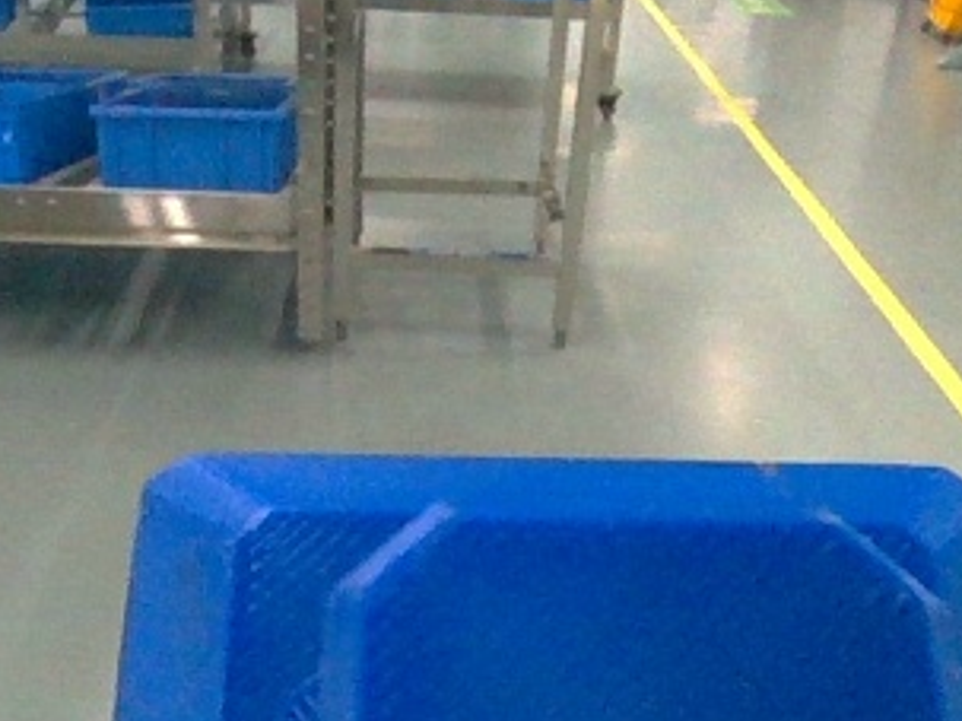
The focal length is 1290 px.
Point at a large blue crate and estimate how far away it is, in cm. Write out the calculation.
Pixel: (166, 115)
Edge pixels: (99, 128), (292, 135)
Apparent size = √((292 - 99)² + (135 - 128)²) = 193 px
Physical size ≈ 35.7 cm
Depth = focal length × physical size / apparent size = 1290 × 35.7 / 193 = 238.6 cm
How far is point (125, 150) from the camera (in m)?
2.390
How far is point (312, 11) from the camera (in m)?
2.338
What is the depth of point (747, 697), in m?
0.064
